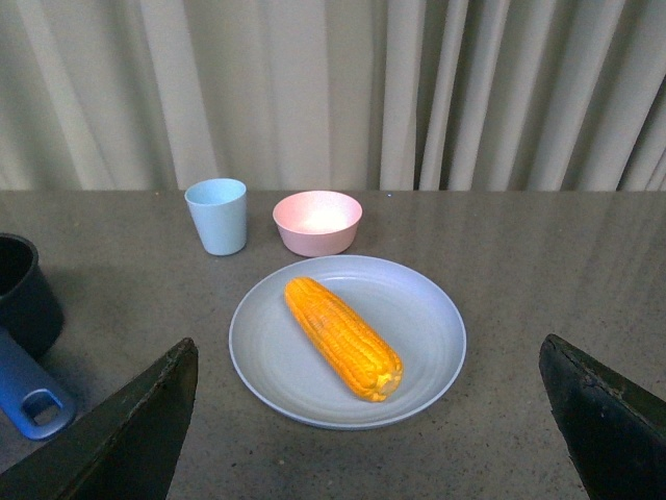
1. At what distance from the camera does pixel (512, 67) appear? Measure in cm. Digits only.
62.1
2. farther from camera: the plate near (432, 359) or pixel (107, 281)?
pixel (107, 281)
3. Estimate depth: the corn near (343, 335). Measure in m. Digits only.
0.365
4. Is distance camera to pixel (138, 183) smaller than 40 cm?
No.
